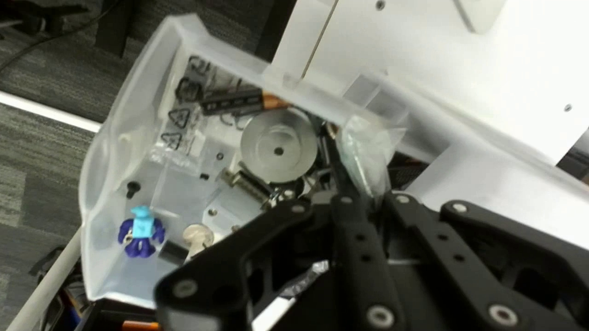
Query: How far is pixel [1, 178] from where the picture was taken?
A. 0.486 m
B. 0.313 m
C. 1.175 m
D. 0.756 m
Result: C
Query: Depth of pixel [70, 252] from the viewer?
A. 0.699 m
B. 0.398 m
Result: A
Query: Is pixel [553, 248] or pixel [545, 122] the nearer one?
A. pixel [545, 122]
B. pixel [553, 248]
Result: B
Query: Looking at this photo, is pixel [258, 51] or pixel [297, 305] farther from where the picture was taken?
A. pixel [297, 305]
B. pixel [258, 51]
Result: B
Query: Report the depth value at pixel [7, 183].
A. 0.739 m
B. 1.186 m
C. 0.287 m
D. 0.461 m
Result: B
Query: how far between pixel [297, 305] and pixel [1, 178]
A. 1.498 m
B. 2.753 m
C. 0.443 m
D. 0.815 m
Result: A
